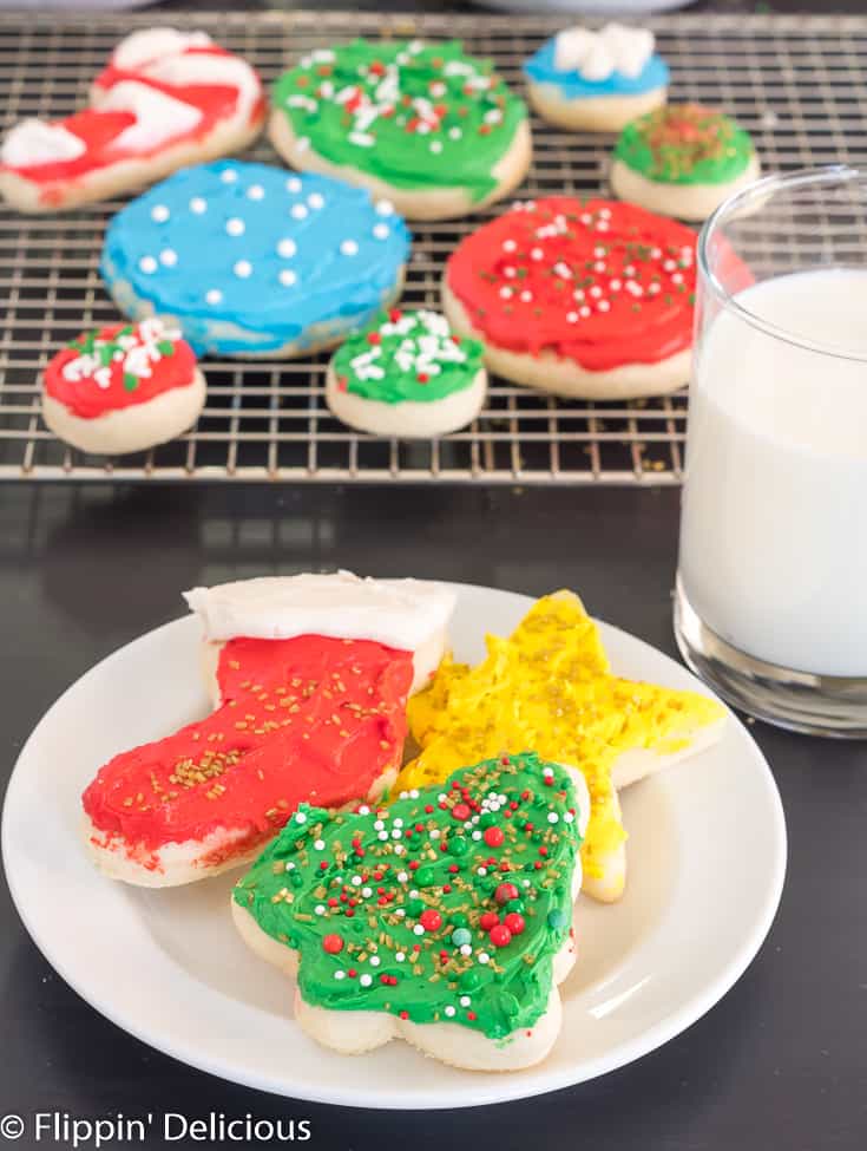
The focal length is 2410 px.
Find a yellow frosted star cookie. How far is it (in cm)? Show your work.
Location: (559, 721)
Endpoints: (432, 684), (708, 745)
Apparent span = √((708 − 432)² + (745 − 684)²) = 283 px
True span ≈ 6.1 cm
Distance = focal length × true span / apparent span = 2410 × 6.1 / 283 = 51.9 cm
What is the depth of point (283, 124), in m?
0.746
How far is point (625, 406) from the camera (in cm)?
66.2
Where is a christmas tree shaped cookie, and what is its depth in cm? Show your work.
Location: (431, 915)
Endpoints: (264, 957), (579, 869)
Apparent span = √((579 − 264)² + (957 − 869)²) = 327 px
True span ≈ 6.3 cm
Distance = focal length × true span / apparent span = 2410 × 6.3 / 327 = 46.4 cm
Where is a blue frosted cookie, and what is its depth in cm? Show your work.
Location: (255, 257)
Endpoints: (104, 253), (404, 262)
Apparent span = √((404 − 104)² + (262 − 253)²) = 300 px
True span ≈ 8.4 cm
Distance = focal length × true span / apparent span = 2410 × 8.4 / 300 = 67.5 cm
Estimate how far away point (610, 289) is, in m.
0.666
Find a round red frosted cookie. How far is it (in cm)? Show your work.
Location: (577, 298)
Endpoints: (445, 274), (690, 316)
Apparent span = √((690 − 445)² + (316 − 274)²) = 249 px
True span ≈ 6.9 cm
Distance = focal length × true span / apparent span = 2410 × 6.9 / 249 = 66.8 cm
